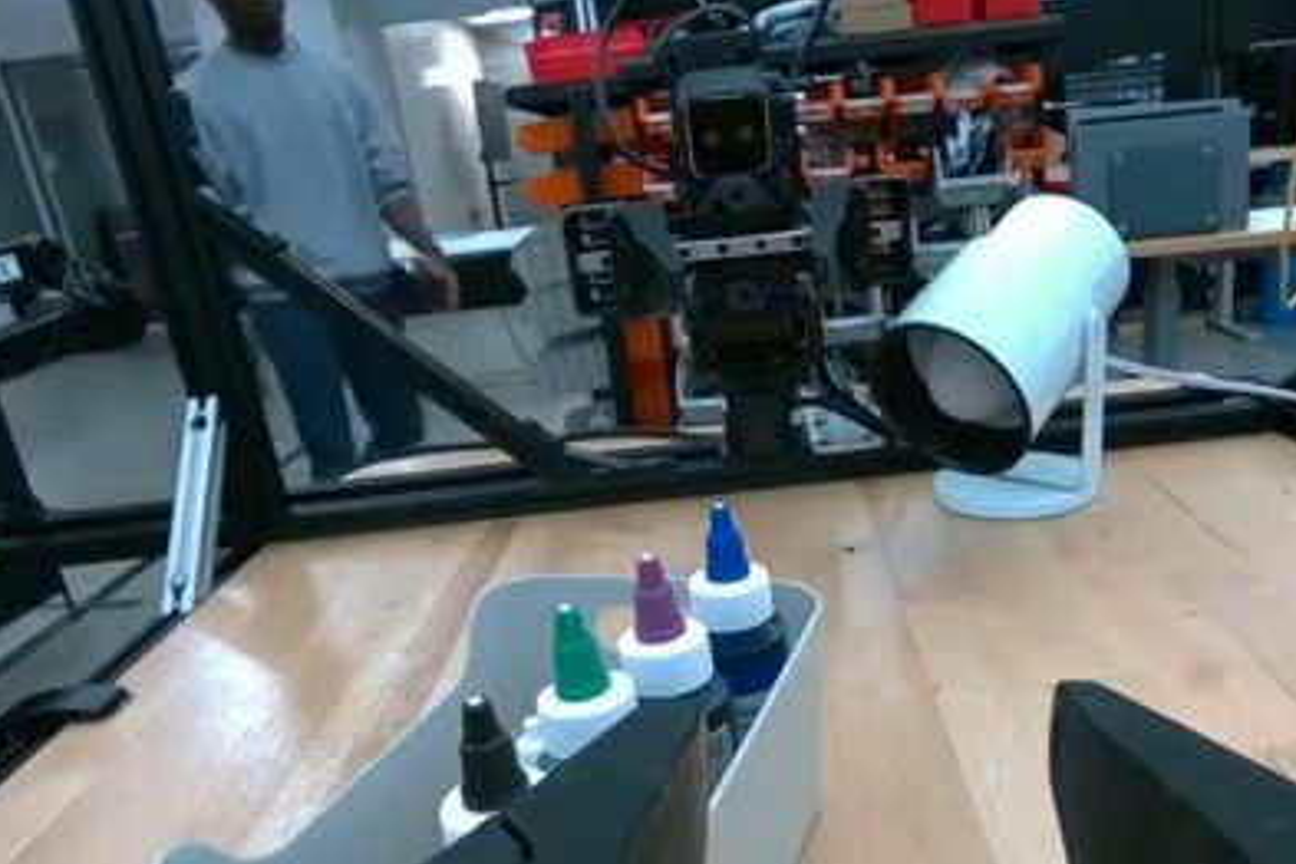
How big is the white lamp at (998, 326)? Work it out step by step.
Actual size: about 17.9 cm
Opposite edges: (973, 516), (1015, 205)
Size in the image = sqrt((1015 - 973)^2 + (516 - 205)^2) = 314 px
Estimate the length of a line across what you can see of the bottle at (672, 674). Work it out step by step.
Actual size: about 2.2 cm
Opposite edges: (639, 692), (709, 656)
Size in the image = sqrt((709 - 639)^2 + (692 - 656)^2) = 79 px
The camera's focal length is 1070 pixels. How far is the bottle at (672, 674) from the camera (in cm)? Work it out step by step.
Distance from the camera = focal length * actual size / size in the image = 1070 * 2.2 / 79 = 29.8 cm
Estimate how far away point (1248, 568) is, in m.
0.523
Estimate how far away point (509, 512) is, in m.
0.712
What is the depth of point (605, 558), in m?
0.623
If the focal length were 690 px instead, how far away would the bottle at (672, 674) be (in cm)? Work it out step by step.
Distance from the camera = focal length * actual size / size in the image = 690 * 2.2 / 79 = 19.2 cm
